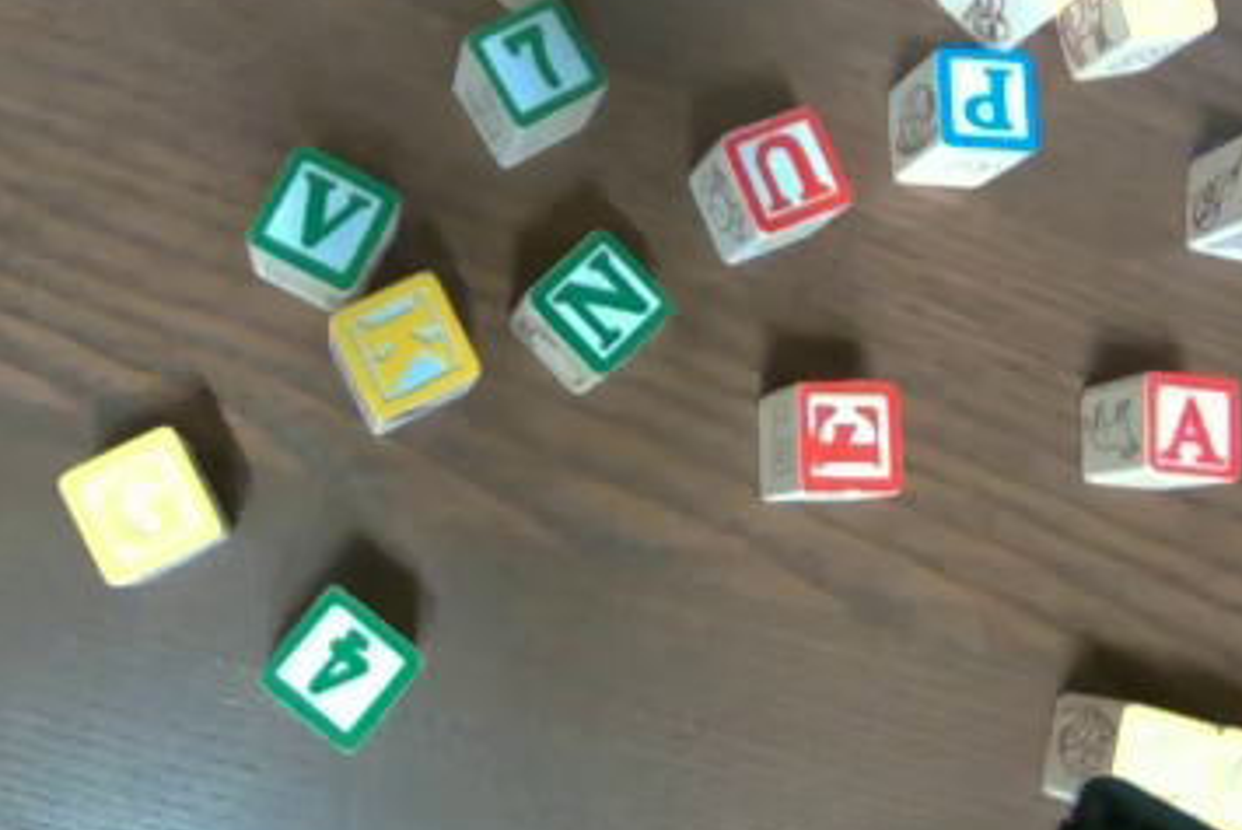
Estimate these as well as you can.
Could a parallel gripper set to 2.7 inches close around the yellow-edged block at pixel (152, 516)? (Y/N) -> Y.
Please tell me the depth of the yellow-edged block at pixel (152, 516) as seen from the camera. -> 27.6 centimetres.
